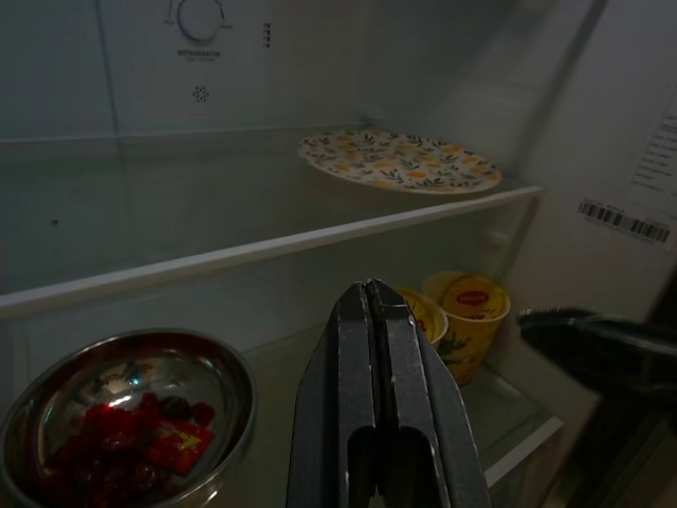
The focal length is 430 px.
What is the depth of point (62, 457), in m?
0.29
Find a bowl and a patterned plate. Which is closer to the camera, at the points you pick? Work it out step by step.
Bowl: pixel (163, 362), depth ≈ 36.0 cm
Patterned plate: pixel (382, 159), depth ≈ 41.3 cm
Compare the depths: 36.0 < 41.3
Closer: bowl
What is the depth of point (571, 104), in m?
0.36
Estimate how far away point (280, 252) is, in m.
0.26
